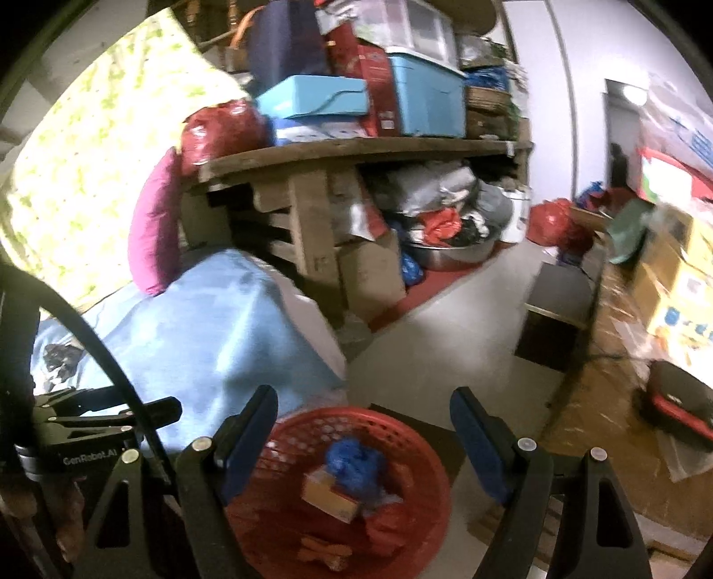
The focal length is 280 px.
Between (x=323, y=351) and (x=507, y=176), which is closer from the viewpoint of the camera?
(x=323, y=351)

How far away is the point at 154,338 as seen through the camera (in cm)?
38.1

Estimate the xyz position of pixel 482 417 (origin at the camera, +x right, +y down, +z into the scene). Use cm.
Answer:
(4.3, 3.6, 8.4)

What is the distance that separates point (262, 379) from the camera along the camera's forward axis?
0.322 meters

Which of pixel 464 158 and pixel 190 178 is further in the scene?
pixel 464 158

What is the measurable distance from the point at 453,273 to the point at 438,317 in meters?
0.363

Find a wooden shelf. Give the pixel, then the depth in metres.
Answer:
(357, 152), 0.617 metres

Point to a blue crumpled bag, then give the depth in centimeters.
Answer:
(354, 463), 27.0 centimeters

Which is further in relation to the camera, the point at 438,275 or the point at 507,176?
the point at 507,176

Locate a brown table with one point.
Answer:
[602, 401]

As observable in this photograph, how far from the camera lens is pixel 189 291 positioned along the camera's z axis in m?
0.511

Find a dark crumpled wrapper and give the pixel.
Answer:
(60, 356)

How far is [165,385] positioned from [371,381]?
0.607 meters

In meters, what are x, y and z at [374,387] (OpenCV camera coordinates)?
(0.040, 0.217, 0.793)

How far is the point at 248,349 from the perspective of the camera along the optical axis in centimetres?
33.3

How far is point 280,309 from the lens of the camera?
1.267 ft

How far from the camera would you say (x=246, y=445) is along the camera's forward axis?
0.077 meters

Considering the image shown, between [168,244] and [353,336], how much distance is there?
23.93 inches

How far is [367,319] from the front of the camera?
1.025 m

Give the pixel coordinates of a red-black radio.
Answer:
(678, 401)

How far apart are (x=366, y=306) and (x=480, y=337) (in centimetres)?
42.7

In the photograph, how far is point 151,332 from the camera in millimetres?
398

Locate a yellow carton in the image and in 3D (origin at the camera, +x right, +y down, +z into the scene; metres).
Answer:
[328,495], at (-0.041, 0.231, 0.294)
